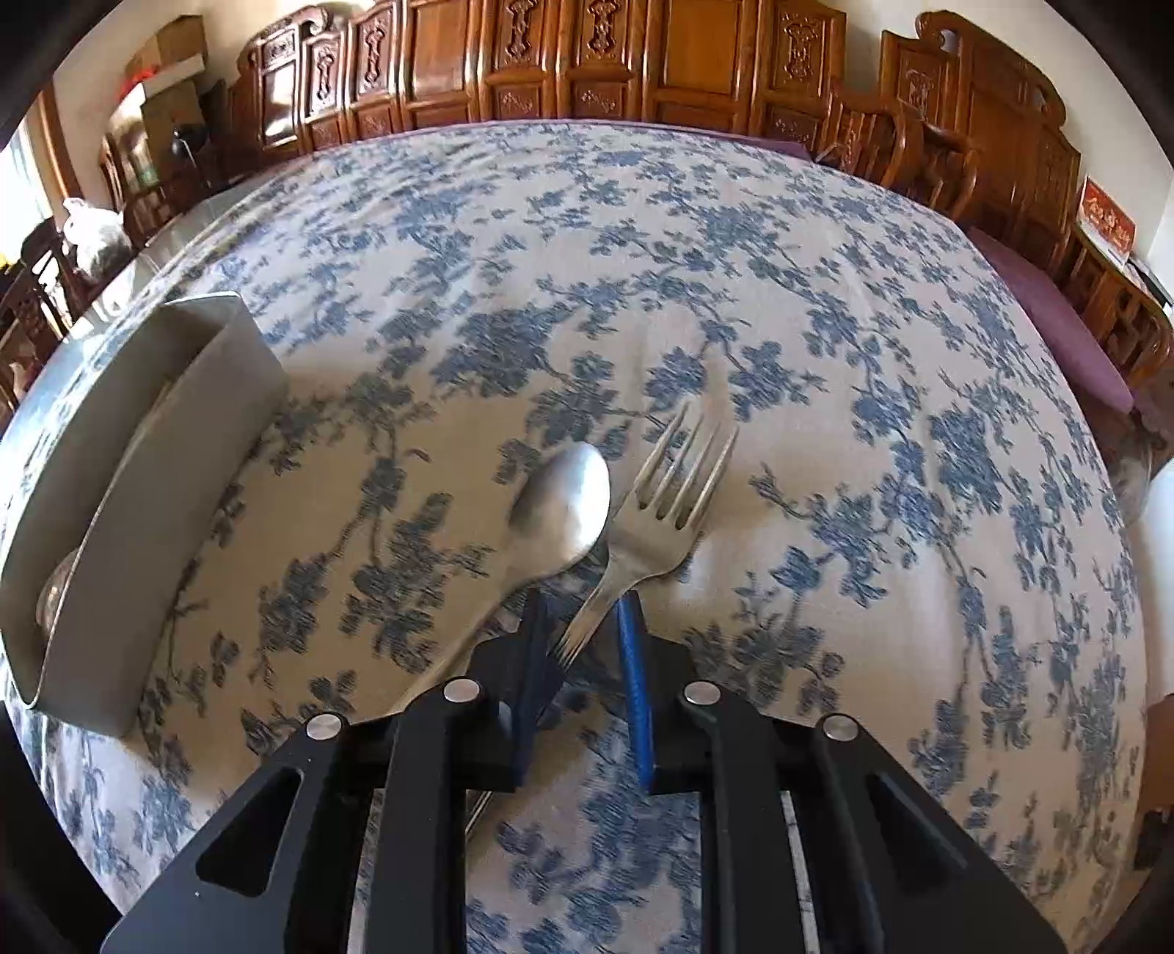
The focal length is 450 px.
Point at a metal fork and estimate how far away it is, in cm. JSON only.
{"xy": [654, 531], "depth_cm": 14.3}
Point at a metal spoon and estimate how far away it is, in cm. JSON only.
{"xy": [556, 525], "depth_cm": 13.9}
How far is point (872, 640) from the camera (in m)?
0.121
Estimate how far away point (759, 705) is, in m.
0.114
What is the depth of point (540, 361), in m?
0.186
